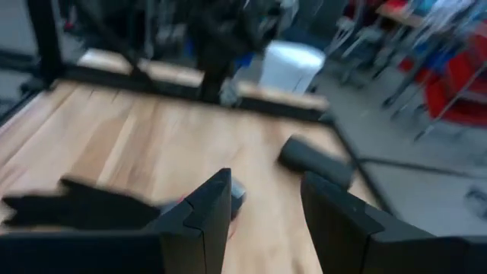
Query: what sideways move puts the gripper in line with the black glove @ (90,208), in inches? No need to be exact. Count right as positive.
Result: -9
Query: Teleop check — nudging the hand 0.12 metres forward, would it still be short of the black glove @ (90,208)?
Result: Yes
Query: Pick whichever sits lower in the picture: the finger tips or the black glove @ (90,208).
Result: The black glove @ (90,208)
